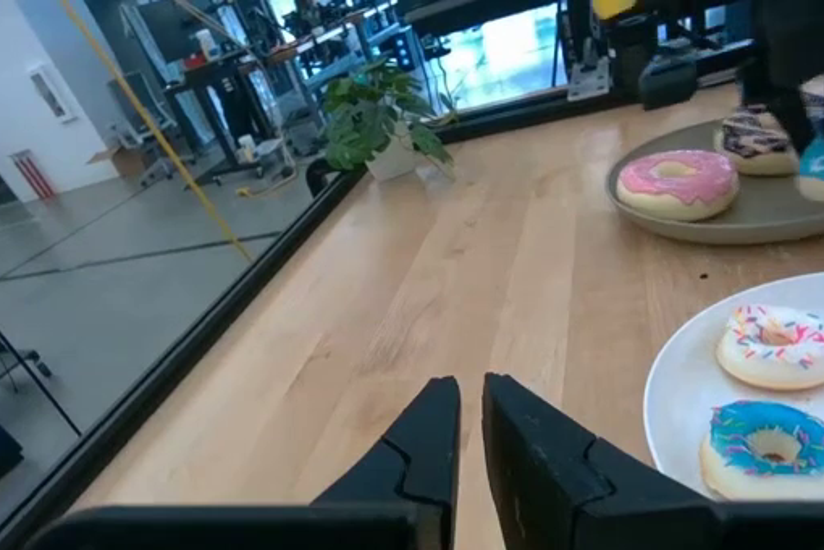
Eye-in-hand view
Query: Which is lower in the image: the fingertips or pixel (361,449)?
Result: Pixel (361,449) is lower in the image.
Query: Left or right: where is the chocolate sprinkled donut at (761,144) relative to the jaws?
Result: The chocolate sprinkled donut at (761,144)? right.
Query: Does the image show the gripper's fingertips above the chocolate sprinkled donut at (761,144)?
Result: No.
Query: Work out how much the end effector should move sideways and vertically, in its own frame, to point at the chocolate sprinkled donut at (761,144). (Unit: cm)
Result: You'd move 24.8 cm right and 3.0 cm up.
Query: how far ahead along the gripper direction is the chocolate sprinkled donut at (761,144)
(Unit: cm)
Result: That'd be 30.8 cm.
